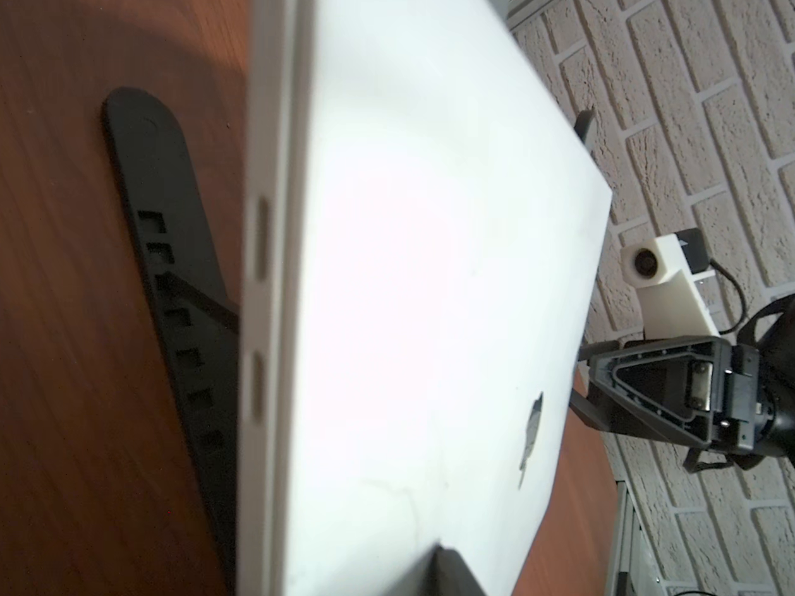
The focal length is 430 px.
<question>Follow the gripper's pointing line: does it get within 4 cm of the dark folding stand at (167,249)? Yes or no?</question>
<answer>no</answer>
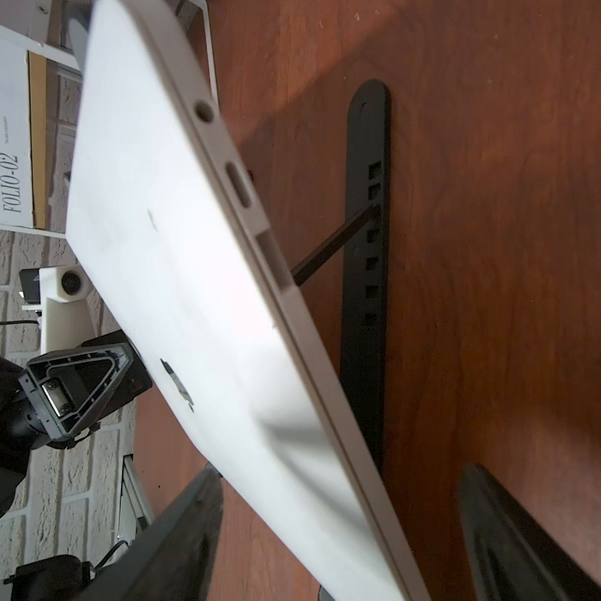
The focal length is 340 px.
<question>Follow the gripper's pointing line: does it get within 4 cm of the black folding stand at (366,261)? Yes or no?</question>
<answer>yes</answer>
